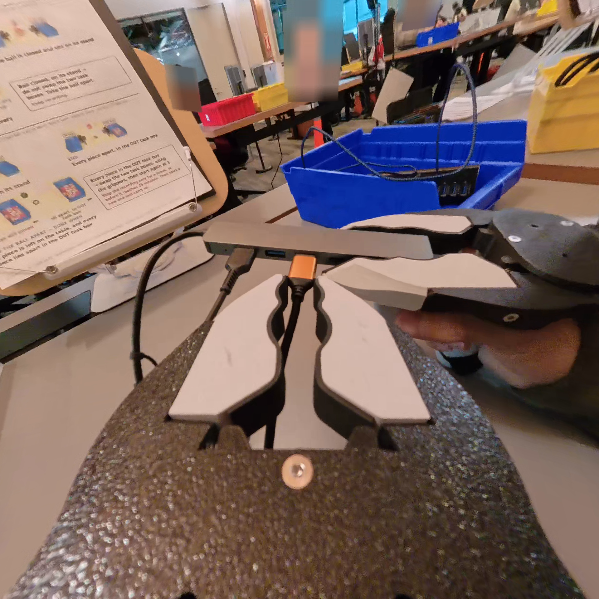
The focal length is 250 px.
Query: I want to know how far the surface at [578, 89] is from the surface at [187, 156].
Result: 0.583 meters.
Query: From the camera's point of view, is the surface at [137, 321] or the surface at [316, 289] farther away?
Result: The surface at [137, 321].
Query: Estimate the camera's range to the surface at [142, 263].
Result: 0.493 meters.
Query: camera to the surface at [578, 89] distance pls
Result: 0.369 meters.
Query: i need the depth for the surface at [90, 325]
Result: 0.394 meters.
Query: What is the depth value of the surface at [187, 156]?
Result: 0.372 meters.
Query: From where this photo was taken, how far away is the surface at [171, 157]?
Result: 0.371 meters.
